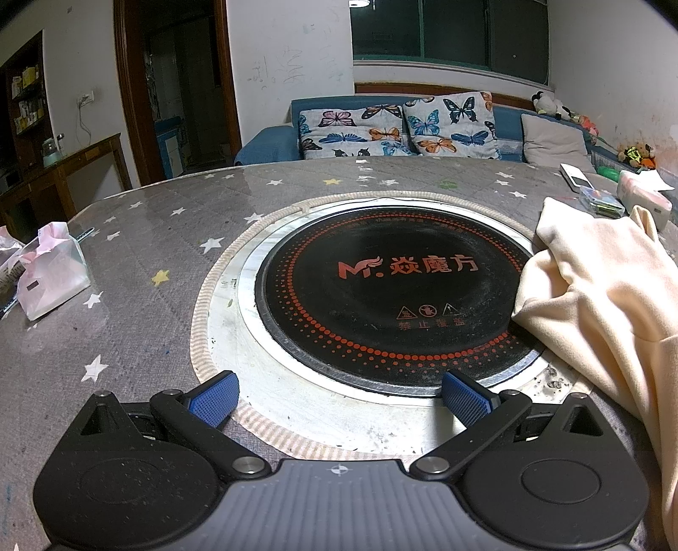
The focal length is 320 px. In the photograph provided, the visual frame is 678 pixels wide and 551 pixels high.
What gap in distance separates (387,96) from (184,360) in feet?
6.628

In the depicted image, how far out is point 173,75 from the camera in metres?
2.642

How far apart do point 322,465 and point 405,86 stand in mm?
2413

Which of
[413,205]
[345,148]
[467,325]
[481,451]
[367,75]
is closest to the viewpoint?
[481,451]

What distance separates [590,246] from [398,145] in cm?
165.1

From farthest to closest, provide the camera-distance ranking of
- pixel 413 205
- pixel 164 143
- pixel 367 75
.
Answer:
pixel 164 143 → pixel 367 75 → pixel 413 205

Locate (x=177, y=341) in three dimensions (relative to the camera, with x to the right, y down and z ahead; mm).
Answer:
(-108, 29, 186)

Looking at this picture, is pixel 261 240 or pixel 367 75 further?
pixel 367 75

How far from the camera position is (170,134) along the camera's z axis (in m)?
2.603

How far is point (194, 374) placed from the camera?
0.166 meters

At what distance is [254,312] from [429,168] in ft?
1.217

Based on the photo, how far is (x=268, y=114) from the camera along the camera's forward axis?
5.821 ft

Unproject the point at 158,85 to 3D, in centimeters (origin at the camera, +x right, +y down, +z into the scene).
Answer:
(-219.5, -253.9, 265.4)

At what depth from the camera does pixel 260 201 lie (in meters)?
0.368

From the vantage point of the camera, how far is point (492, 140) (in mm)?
1673

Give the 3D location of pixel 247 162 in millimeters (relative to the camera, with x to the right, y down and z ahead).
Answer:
(-387, -553, 1170)

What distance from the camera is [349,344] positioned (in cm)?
18.5

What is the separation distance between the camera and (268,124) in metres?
1.820

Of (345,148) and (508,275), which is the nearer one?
(508,275)

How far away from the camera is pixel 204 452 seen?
0.062m

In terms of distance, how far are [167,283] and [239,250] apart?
7.3cm

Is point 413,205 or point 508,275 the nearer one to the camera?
point 508,275

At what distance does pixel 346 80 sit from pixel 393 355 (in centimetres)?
208.7
